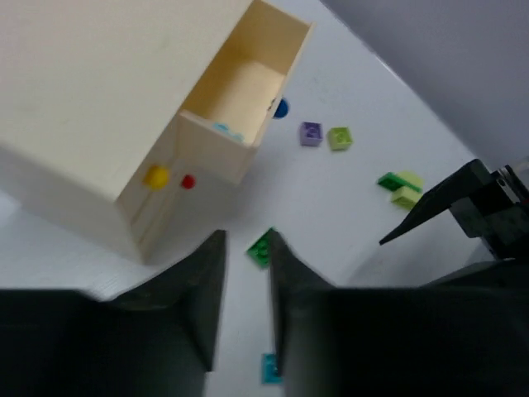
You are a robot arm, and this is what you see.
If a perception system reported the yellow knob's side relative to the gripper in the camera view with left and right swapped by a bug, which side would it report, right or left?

right

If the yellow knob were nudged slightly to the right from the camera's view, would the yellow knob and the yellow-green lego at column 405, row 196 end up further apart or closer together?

closer together

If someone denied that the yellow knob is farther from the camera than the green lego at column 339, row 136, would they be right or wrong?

right

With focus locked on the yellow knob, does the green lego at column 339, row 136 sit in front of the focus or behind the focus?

behind the focus

